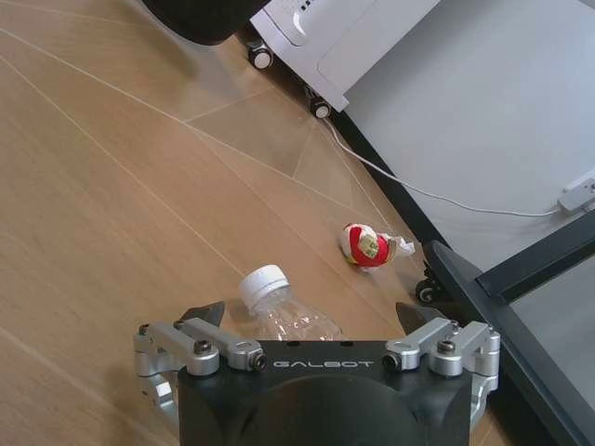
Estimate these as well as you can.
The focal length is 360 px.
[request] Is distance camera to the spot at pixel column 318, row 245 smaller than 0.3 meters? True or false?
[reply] false
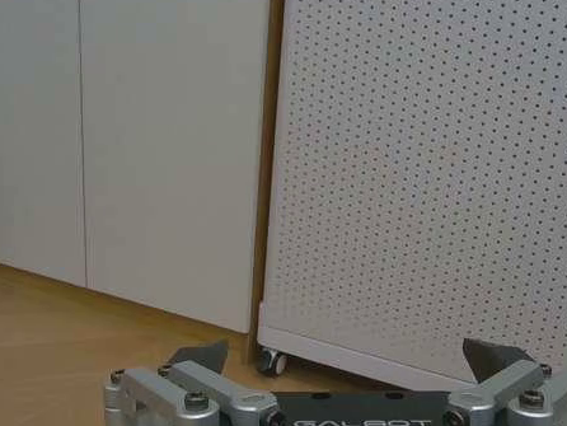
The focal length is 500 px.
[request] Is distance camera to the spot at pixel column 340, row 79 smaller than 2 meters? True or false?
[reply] true
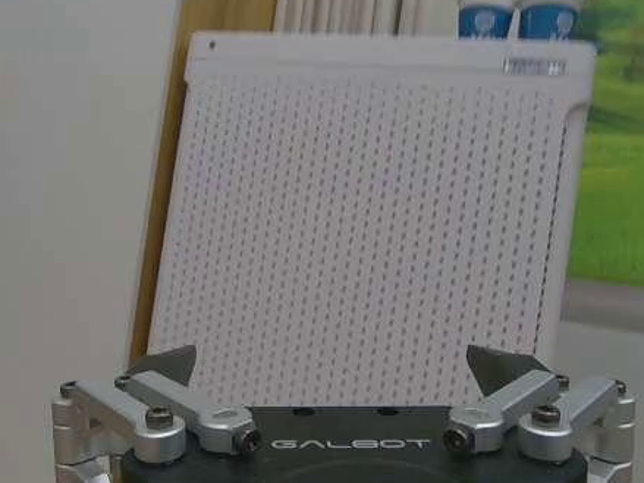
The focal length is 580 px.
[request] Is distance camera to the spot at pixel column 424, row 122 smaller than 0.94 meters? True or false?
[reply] true
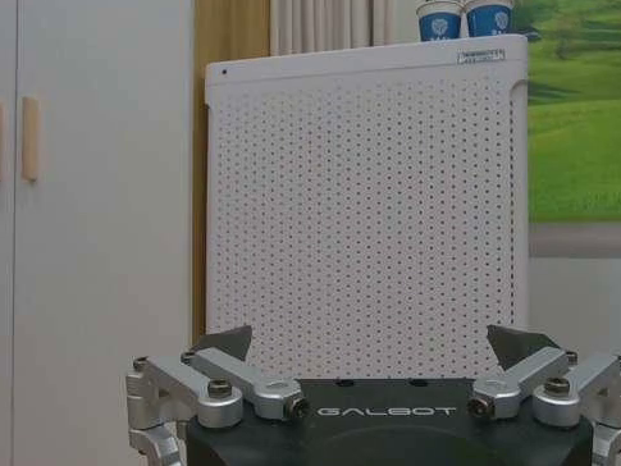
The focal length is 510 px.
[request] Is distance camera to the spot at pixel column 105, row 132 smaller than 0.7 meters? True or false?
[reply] false
